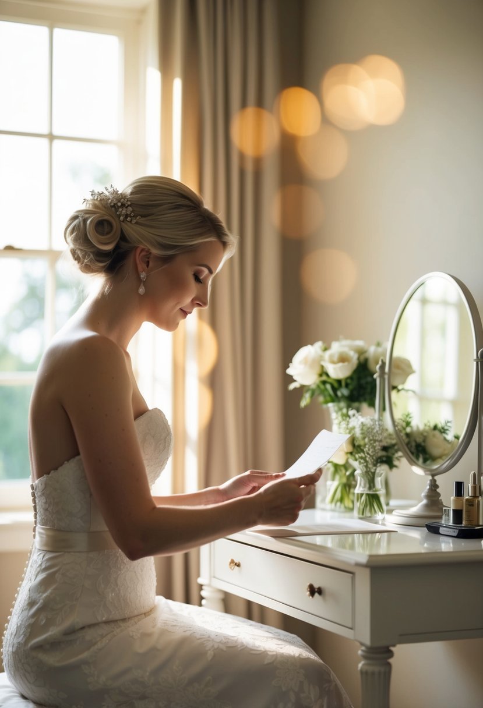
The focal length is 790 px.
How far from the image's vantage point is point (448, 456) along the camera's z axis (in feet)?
7.00

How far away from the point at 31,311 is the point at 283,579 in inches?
64.3

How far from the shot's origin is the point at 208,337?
2904mm

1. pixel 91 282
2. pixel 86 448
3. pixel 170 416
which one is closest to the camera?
pixel 86 448

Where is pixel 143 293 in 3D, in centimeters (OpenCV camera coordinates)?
(-23, -14, 182)

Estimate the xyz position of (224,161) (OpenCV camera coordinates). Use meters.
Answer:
(-0.07, -0.72, 2.94)

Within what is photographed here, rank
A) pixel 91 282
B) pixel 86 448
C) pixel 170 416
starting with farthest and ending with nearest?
pixel 170 416, pixel 91 282, pixel 86 448

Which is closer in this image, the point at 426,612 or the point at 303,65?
the point at 426,612

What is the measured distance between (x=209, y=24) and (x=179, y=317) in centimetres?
153

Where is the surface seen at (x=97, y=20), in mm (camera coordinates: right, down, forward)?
(-569, -1314, 3113)

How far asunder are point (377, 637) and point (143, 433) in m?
0.66

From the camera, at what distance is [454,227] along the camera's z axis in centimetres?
226

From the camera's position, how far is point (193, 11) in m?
2.96

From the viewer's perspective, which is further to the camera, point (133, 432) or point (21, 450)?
point (21, 450)

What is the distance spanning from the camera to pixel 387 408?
2375mm

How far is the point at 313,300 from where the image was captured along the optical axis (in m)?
3.10

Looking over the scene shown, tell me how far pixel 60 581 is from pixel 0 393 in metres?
1.54

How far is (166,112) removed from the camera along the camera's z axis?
293 cm

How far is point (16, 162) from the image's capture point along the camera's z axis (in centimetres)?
304

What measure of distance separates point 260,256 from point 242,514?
1560 millimetres

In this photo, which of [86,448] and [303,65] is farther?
[303,65]

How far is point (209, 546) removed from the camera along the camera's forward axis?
2256 mm

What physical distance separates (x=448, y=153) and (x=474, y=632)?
1339 mm
